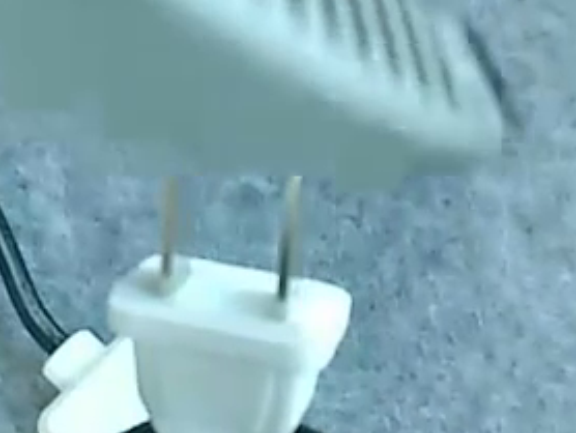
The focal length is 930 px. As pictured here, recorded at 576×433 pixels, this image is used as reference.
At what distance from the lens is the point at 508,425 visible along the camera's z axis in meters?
0.184

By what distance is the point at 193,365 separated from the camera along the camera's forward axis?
0.346 feet

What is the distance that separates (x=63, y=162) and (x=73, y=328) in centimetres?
3.6

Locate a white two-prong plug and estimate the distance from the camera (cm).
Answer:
(222,361), 10.4 cm

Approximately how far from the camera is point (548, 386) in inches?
7.35

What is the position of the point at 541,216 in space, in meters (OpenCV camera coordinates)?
(0.054, 0.000, 0.198)

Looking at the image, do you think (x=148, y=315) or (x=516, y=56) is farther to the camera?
(x=516, y=56)

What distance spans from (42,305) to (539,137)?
0.363 ft

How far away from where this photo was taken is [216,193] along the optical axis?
0.647ft

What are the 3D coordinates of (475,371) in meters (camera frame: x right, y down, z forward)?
(0.038, 0.031, 0.187)

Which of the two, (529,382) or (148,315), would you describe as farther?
(529,382)

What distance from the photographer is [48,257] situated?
0.631 feet

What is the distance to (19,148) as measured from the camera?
19.9 centimetres

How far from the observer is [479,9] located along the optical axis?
21.3cm

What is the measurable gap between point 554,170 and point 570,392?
0.048 meters

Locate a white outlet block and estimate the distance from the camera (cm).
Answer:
(88,392), 16.6 cm

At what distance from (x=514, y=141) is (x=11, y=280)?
0.109m

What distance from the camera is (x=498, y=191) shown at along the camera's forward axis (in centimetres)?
19.9
